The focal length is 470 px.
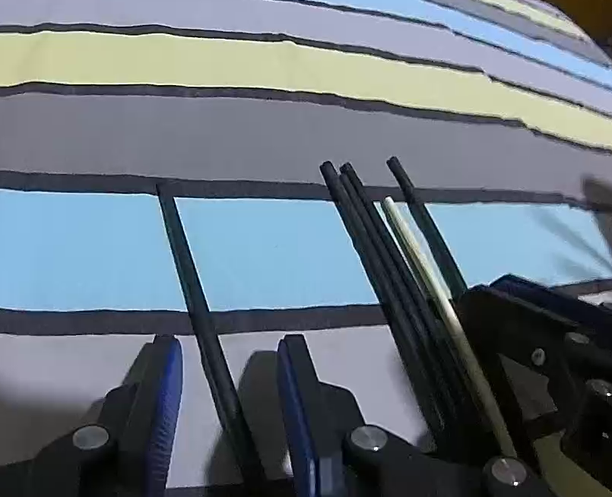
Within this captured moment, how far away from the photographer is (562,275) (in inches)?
7.65

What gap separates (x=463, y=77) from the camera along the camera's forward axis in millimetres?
267

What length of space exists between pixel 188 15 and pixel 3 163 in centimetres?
13.4

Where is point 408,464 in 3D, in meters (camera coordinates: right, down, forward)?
(0.019, 0.038, 0.075)

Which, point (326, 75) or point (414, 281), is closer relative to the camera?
point (414, 281)

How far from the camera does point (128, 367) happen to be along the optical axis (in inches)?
4.68

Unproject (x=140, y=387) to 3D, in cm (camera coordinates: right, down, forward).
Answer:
(-3.5, 3.0, 9.2)

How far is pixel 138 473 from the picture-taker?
0.070 m

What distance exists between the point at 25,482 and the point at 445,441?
12.0cm

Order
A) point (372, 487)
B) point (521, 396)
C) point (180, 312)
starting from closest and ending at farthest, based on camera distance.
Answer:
1. point (372, 487)
2. point (180, 312)
3. point (521, 396)

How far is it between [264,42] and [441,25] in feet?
0.525

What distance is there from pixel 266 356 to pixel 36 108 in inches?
5.14

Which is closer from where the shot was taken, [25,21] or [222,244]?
[222,244]

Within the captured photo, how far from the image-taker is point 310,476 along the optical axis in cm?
7.6

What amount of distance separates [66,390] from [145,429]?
0.149 ft

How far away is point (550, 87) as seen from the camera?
319 millimetres

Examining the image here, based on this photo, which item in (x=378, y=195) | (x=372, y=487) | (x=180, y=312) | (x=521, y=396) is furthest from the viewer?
(x=378, y=195)

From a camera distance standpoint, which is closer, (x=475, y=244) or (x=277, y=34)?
(x=475, y=244)

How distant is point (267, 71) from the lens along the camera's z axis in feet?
0.689

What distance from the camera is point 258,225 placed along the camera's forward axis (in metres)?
0.159

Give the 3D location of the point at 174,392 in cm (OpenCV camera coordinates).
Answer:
(-3.1, 3.6, 10.7)

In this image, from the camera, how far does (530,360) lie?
13.0cm

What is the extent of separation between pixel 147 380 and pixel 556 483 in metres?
0.145
